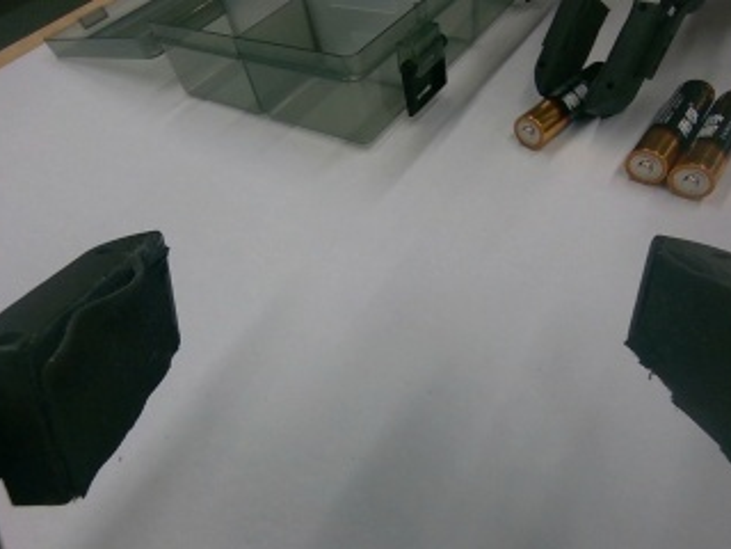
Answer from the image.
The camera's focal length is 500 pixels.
distance camera to the spot at pixel (x=39, y=195) ... 0.236m.
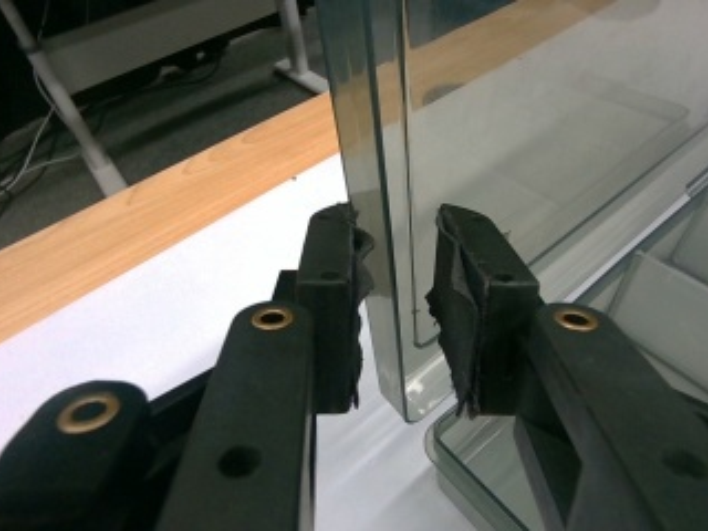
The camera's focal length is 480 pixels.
distance camera to the spot at pixel (x=244, y=430) ... 0.055m.
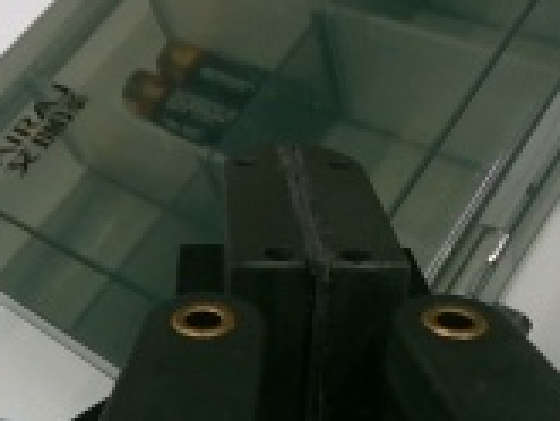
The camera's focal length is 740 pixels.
distance camera to the spot at pixel (x=161, y=185) ... 0.163m.
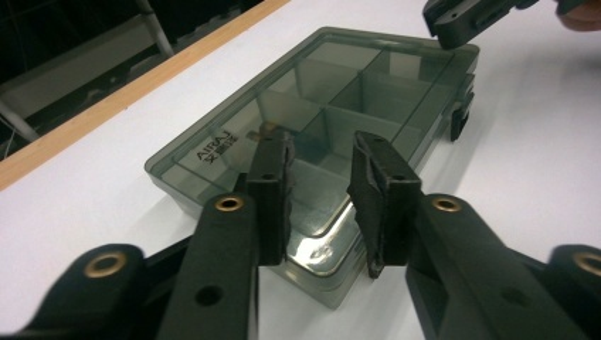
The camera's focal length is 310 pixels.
distance camera to the spot at pixel (x=501, y=77) ... 0.265m.
